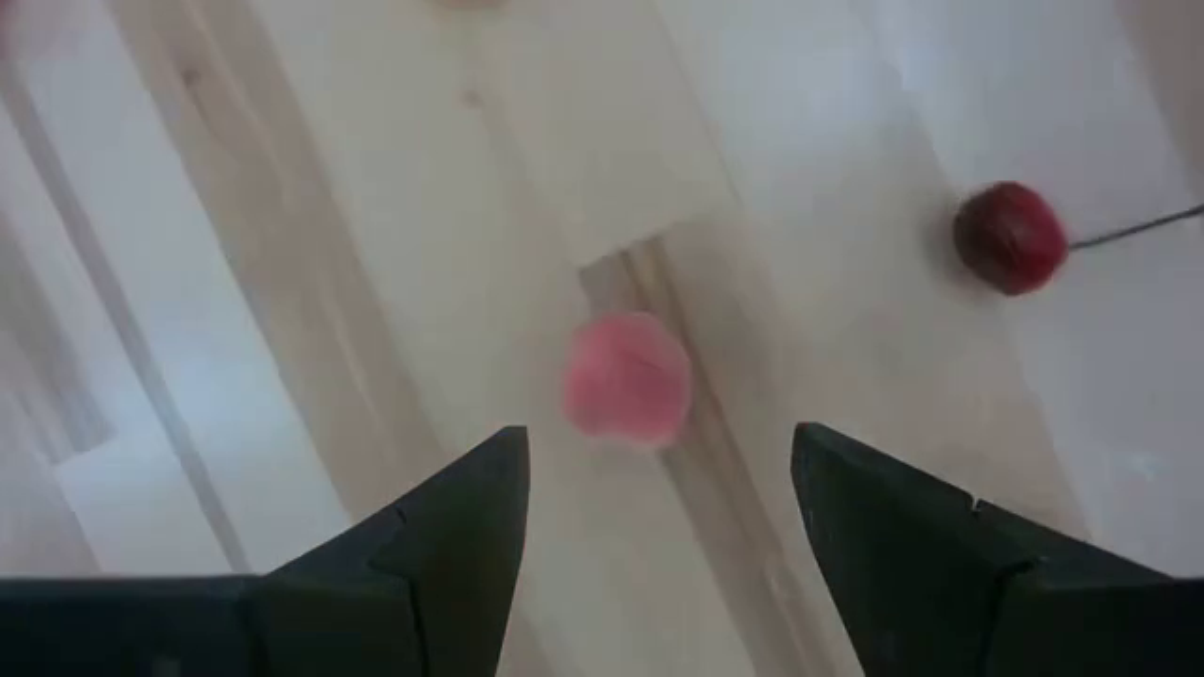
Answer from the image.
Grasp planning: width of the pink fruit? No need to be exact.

0.03 meters

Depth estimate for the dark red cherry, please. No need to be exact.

0.12 meters

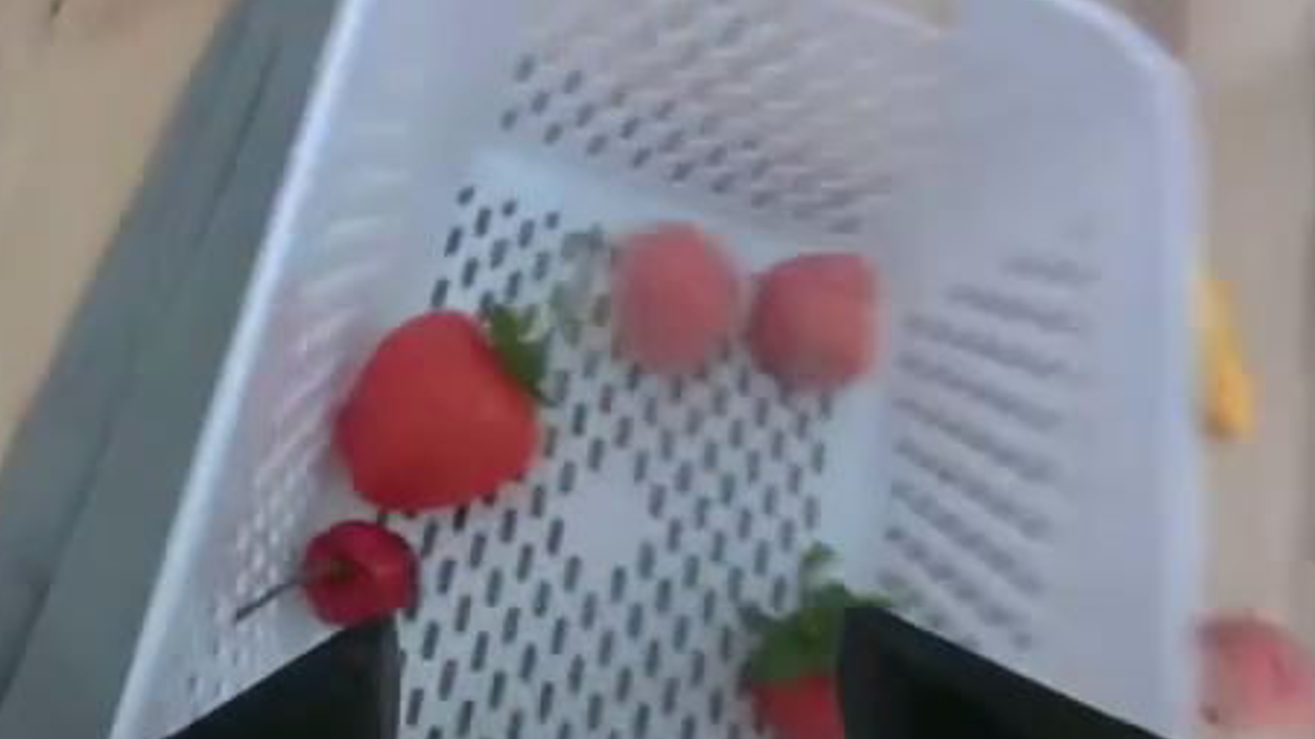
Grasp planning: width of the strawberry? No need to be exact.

0.04 meters

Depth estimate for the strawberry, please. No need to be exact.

0.19 meters

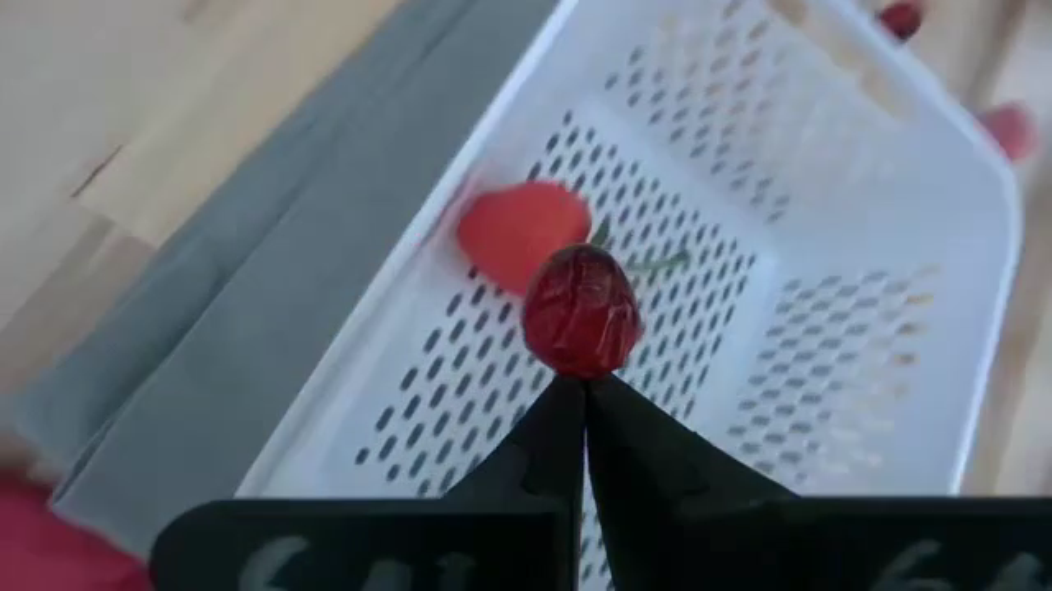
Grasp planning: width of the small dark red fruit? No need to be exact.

0.02 meters

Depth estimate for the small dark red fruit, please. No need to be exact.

0.09 meters

